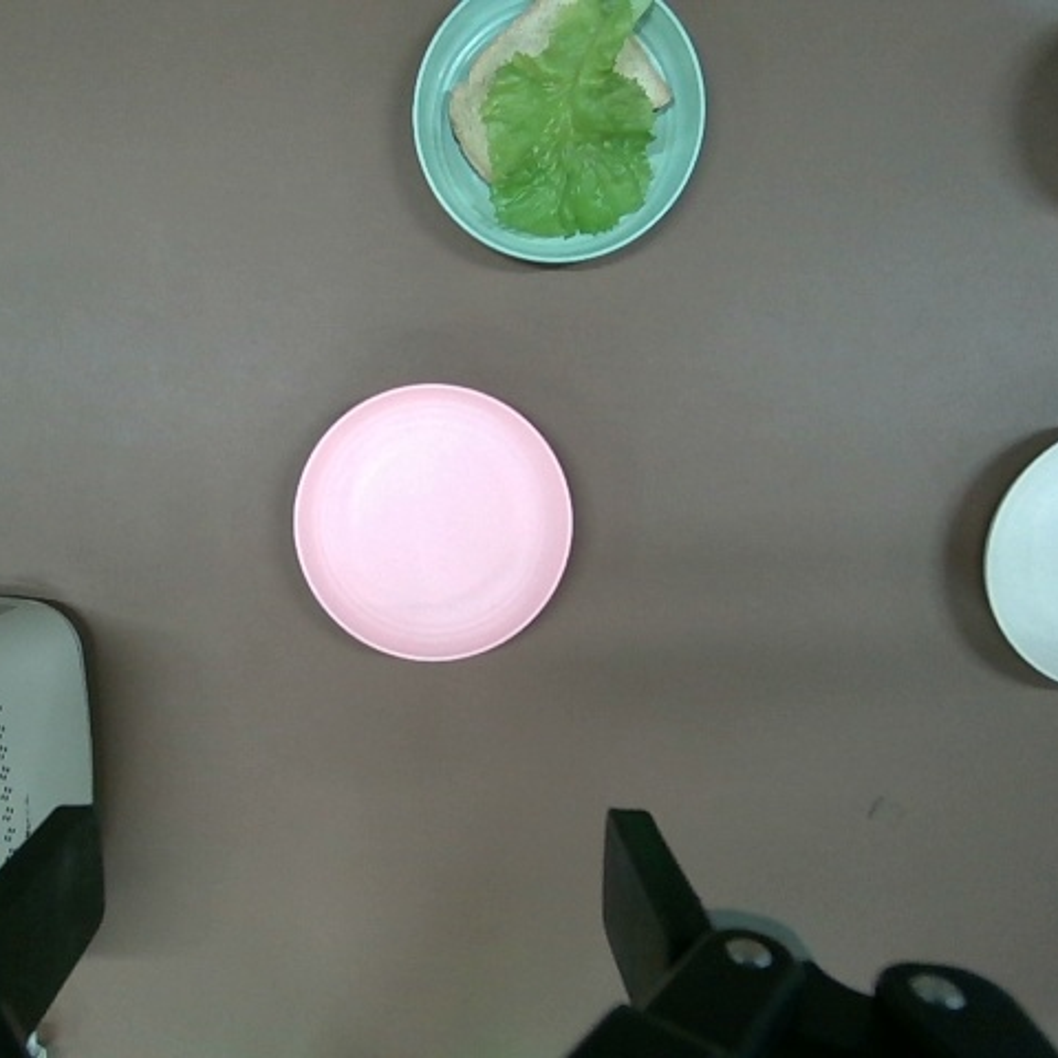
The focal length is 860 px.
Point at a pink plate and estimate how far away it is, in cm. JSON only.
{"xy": [435, 519], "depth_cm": 63.6}
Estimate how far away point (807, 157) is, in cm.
60.0
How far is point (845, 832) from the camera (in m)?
0.65
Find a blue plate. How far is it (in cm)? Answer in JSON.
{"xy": [686, 120], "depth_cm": 58.1}
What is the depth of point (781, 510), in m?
0.63
